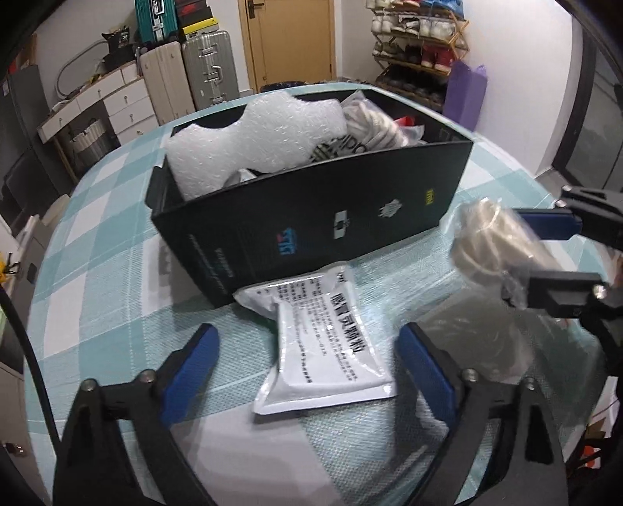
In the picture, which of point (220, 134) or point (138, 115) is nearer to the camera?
point (220, 134)

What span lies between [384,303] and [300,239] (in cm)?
6.1

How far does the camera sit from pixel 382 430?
8.9cm

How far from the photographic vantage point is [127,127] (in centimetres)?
117.2

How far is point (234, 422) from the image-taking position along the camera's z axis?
0.094 m

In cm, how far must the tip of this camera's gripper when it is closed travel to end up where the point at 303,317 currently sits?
0.9

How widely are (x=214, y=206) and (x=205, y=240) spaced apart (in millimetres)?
17

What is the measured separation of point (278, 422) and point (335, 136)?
0.488ft

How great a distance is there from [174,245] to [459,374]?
0.122 meters

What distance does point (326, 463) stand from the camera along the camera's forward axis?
3.17 inches

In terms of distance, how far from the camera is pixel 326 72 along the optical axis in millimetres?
1977

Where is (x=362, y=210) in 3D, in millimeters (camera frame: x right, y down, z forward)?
(27, -25, 119)

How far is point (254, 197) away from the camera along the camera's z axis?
0.088m

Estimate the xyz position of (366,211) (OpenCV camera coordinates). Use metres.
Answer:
(0.029, -0.025, 0.121)

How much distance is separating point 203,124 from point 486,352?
0.815 ft

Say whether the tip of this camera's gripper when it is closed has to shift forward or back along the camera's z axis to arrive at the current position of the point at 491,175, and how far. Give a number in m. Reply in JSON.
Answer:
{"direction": "forward", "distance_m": 0.088}

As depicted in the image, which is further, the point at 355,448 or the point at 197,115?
the point at 197,115

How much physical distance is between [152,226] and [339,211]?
0.562 ft

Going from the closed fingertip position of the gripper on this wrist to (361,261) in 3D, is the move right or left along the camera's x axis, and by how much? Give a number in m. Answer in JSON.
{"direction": "right", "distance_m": 0.033}

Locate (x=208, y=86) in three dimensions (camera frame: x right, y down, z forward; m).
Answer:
(-0.730, -1.237, 1.268)

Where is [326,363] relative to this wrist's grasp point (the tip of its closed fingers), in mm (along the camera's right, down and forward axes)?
(8, 13, -28)

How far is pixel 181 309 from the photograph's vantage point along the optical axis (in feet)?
0.435

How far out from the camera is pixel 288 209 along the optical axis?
100 mm

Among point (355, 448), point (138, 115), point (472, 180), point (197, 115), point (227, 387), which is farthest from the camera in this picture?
point (138, 115)

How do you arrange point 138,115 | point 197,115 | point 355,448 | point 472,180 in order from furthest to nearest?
1. point 138,115
2. point 197,115
3. point 472,180
4. point 355,448

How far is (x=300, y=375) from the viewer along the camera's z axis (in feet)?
0.303

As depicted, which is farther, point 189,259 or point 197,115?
point 197,115
